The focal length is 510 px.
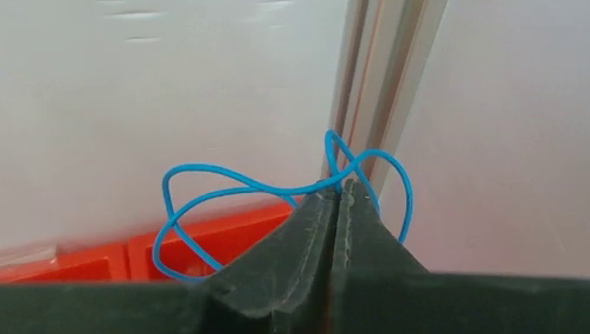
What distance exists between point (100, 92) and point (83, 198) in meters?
0.08

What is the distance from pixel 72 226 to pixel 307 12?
7.42 inches

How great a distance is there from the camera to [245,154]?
0.29m

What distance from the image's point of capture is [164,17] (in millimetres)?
204

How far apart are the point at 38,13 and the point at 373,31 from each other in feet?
0.42

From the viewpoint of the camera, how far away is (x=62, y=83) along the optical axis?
22.0 cm

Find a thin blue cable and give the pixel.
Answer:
[212, 196]

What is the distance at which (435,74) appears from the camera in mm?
199

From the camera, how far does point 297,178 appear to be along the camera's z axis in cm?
32.9

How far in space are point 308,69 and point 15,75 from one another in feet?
0.40

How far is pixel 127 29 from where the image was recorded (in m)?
0.20

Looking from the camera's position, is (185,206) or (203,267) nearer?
(185,206)

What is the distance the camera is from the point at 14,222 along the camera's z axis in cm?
29.2

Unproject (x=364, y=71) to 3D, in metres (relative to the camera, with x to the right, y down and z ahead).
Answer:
(0.033, -0.045, 0.235)

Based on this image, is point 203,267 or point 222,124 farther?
point 203,267

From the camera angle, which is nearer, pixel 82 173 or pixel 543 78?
pixel 543 78

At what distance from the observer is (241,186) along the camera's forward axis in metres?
0.32

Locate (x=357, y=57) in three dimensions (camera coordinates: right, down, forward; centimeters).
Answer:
(3.0, -5.2, 23.5)
